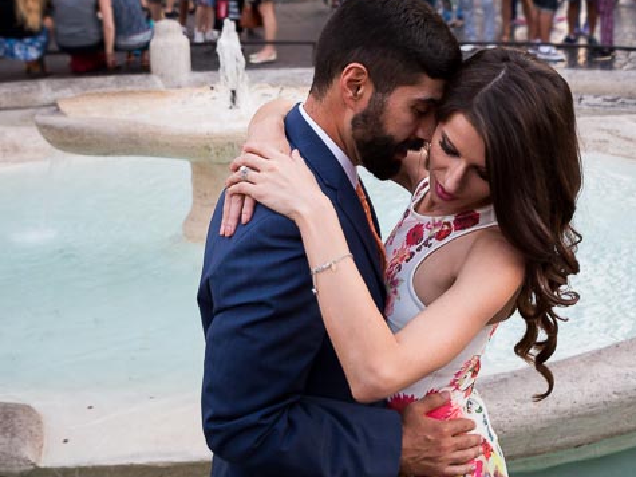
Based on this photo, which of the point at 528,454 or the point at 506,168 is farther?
the point at 528,454

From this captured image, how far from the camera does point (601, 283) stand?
14.5ft

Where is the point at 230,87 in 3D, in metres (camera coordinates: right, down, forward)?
(-0.46, -0.81, 5.11)

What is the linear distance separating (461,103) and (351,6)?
25 cm

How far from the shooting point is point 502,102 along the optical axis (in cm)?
141

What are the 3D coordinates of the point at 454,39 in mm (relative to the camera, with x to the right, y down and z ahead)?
(223, -326, 1529)

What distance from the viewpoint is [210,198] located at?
5.30 metres

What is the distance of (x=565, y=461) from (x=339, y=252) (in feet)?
6.64

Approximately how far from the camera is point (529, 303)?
1630mm

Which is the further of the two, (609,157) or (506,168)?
(609,157)

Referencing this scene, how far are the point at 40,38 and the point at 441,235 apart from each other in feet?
27.1

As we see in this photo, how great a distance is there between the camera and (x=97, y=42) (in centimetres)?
873

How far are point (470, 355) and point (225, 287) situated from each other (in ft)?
1.47

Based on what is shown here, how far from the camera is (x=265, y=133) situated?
167cm

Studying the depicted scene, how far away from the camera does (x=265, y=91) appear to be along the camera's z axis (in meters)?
5.32

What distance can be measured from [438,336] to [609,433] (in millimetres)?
1783

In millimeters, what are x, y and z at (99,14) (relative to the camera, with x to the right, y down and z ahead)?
(-1951, -2021, 8668)

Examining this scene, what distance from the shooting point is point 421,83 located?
4.94ft

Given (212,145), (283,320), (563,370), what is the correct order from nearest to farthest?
(283,320), (563,370), (212,145)

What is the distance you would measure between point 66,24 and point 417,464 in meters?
7.83

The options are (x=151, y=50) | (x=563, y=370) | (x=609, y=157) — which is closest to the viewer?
(x=563, y=370)

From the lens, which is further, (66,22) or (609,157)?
(66,22)

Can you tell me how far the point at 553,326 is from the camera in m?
1.65
